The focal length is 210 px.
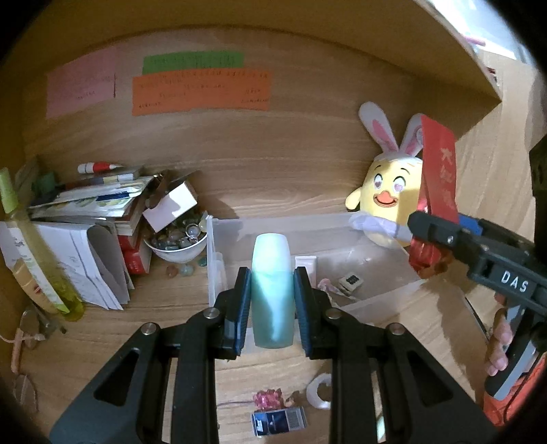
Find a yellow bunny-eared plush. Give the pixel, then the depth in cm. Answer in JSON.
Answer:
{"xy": [386, 191], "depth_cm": 32.4}

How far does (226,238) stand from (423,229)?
24.1cm

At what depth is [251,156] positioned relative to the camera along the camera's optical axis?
0.328 metres

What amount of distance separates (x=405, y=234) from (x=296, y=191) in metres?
0.211

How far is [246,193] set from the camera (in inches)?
14.24

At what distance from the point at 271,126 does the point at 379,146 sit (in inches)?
9.53

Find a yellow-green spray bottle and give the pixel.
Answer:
[31,260]

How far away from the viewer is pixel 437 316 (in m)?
0.233

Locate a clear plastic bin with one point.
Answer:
(274, 229)

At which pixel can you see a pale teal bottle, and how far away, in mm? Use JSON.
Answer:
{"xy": [272, 287], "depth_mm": 112}

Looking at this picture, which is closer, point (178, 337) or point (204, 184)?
point (178, 337)

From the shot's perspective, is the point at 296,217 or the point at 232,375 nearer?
the point at 232,375

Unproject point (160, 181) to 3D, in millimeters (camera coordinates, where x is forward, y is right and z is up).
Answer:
(248, -150, 53)

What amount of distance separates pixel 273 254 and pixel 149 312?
0.695 feet

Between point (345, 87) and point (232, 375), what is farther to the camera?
point (345, 87)

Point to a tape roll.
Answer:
(320, 391)

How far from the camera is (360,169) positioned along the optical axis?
1.332 ft

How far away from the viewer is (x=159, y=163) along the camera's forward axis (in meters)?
0.282

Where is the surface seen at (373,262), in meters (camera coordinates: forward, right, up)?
(0.319, 0.168, -0.069)

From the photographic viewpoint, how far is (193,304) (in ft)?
0.802

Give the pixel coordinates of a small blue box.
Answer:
(279,420)

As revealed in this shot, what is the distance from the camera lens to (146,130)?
24.8 cm

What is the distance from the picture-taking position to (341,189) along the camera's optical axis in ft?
1.376
